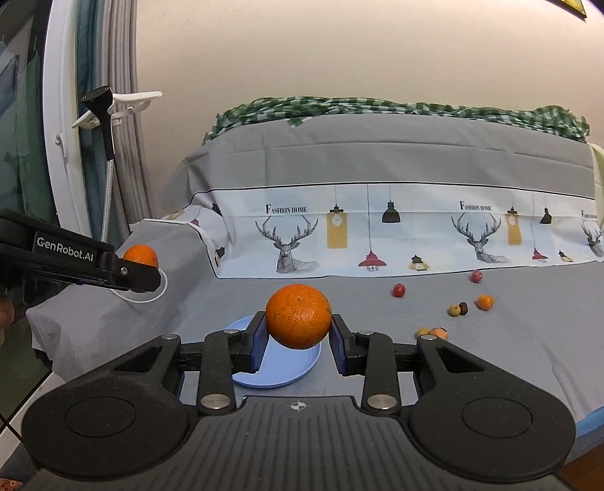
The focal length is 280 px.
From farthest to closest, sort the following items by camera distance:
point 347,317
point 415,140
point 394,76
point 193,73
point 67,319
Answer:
point 193,73 → point 394,76 → point 415,140 → point 347,317 → point 67,319

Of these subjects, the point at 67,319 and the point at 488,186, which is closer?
the point at 67,319

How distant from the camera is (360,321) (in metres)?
0.567

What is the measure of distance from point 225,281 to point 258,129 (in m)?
0.490

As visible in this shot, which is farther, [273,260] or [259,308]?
[273,260]

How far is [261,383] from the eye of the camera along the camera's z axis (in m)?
0.424

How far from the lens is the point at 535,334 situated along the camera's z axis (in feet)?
1.381

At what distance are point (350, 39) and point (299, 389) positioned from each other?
1079 mm

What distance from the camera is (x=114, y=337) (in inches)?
14.90

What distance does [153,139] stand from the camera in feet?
3.439

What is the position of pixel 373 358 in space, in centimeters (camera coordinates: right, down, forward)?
(2.2, 3.2, 8.0)

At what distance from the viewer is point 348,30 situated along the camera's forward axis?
30.84 inches

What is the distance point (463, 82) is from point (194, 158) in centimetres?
101.8

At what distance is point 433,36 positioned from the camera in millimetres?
729

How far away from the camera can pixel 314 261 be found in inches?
31.90

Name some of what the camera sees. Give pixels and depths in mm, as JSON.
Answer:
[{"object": "pole stand", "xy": [107, 150], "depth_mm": 741}, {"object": "plate", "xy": [279, 371], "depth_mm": 447}]

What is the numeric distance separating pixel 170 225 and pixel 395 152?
67.5cm

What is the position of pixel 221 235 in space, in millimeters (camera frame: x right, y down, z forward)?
(-231, -53, 816)
